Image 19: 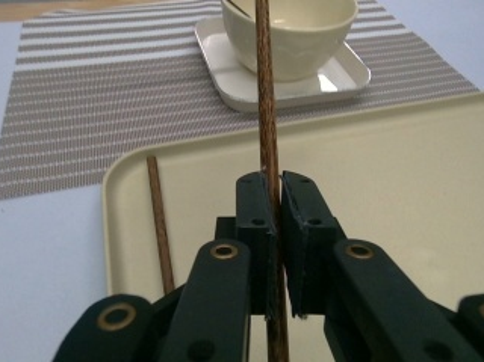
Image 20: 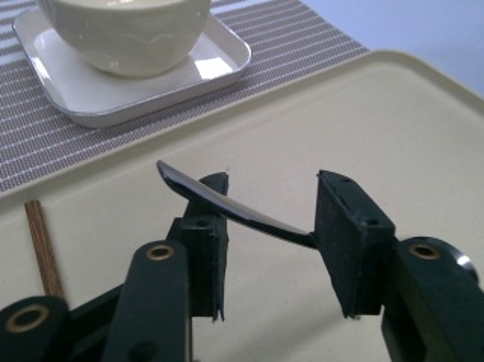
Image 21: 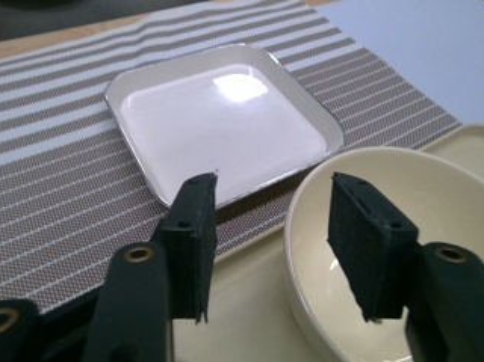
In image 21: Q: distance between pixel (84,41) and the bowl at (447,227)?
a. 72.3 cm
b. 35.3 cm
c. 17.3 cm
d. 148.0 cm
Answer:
b
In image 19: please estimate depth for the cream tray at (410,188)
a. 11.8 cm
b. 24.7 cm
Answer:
b
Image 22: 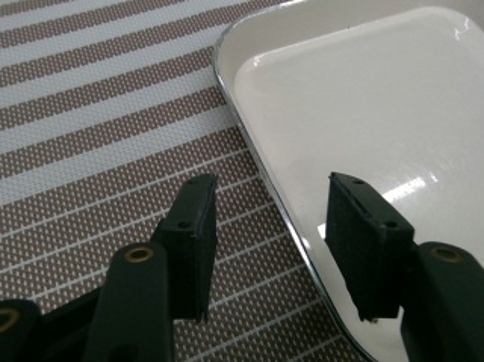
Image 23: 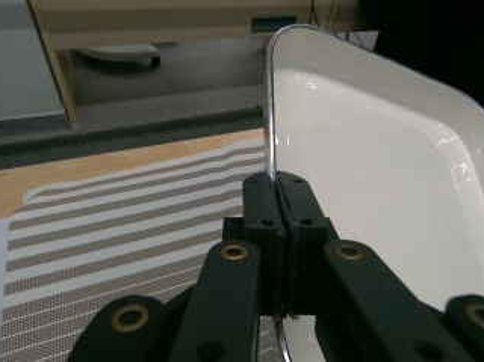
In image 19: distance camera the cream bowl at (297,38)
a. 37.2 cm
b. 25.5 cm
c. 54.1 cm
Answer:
b
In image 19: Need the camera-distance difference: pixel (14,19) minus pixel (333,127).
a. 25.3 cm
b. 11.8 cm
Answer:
b
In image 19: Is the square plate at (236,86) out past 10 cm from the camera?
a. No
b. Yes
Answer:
b
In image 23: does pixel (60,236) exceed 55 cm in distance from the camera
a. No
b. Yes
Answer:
a
